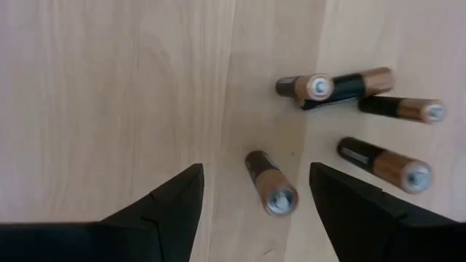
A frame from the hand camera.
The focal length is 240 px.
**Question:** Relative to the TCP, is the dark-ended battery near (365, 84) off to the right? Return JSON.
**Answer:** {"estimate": true}

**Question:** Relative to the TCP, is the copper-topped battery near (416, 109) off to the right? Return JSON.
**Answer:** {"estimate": true}

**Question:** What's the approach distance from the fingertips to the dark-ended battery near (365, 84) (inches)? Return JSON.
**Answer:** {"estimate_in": 0.7}

